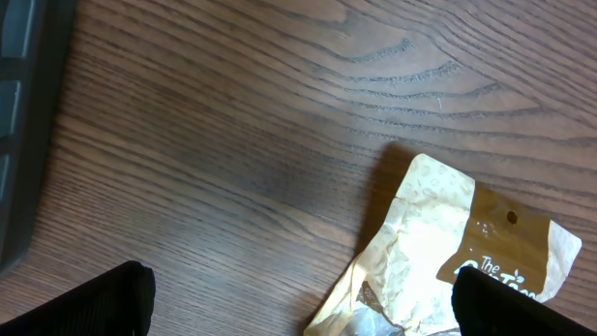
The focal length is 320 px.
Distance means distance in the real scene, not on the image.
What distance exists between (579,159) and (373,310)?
0.557 ft

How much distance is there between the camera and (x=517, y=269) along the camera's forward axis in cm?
17.9

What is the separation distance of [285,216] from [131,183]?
0.10 metres

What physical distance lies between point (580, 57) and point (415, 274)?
160mm

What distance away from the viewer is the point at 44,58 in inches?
6.00

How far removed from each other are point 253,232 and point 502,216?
154 mm

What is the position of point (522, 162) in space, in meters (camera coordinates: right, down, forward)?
(0.144, -0.004, 0.199)

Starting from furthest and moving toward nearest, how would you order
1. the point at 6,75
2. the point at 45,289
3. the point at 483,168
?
the point at 45,289
the point at 483,168
the point at 6,75

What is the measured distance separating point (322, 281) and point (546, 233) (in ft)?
0.48

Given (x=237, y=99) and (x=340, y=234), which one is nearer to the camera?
(x=237, y=99)

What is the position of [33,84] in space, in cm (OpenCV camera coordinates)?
(-12.7, -4.0, 14.9)

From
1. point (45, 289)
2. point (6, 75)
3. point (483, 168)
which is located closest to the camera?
point (6, 75)

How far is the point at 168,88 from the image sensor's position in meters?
0.19

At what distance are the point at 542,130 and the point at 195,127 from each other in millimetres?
215

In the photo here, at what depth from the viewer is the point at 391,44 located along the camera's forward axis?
0.590 ft

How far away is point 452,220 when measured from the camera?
172mm

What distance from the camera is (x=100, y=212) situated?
20.7 cm

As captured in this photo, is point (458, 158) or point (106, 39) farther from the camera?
point (458, 158)

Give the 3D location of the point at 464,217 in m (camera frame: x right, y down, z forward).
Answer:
(0.092, 0.027, 0.173)

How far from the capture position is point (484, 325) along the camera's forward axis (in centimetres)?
8.1

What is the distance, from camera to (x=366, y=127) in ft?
0.63

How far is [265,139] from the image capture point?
195 mm
